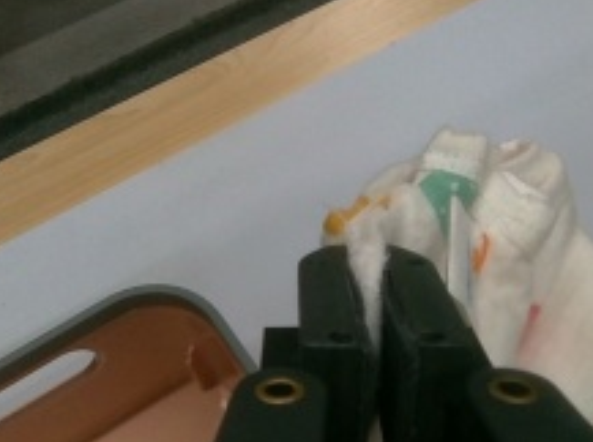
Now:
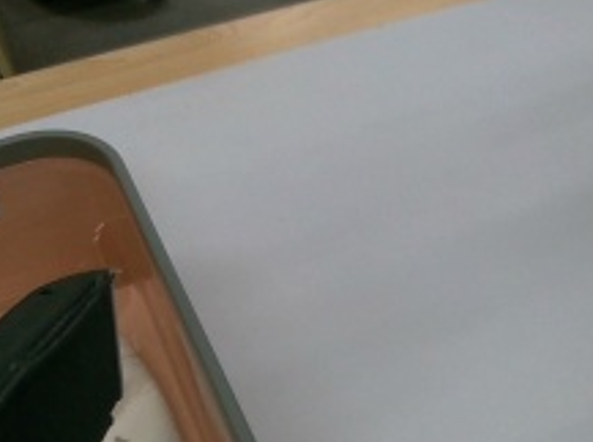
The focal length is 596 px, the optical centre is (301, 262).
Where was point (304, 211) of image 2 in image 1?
hidden
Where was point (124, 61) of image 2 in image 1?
[138, 112]
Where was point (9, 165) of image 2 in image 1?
[107, 323]
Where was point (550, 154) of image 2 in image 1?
[586, 177]
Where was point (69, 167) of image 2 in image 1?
[161, 312]
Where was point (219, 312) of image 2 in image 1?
hidden
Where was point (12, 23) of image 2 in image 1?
out of view
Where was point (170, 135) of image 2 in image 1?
[213, 205]
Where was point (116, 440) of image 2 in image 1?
out of view
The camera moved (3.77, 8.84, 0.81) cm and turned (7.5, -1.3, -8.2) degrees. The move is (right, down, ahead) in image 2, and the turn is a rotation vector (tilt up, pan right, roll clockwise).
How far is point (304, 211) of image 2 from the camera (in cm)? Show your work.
Same point in image 1: hidden, so can't triangulate
Depth by eye: about 33.7 cm
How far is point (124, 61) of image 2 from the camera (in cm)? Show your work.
Same point in image 1: (138, 112)
Lens distortion: small
Corrected for the turn = (138, 112) rotated by (-7.5, 1.3, 8.2) degrees = (173, 173)
Parallax in y = 173 - 61 = 112 px
Pixels from centre = 173 - 262 = -89 px
Depth = (focal length * move down - pixels from centre * move ahead) / parallax = (596 * 8.84 - (-89) * 0.81) / 112 = (5268.64 - (-72.09)) / 112 = 5340.73 / 112 = 47.7 cm
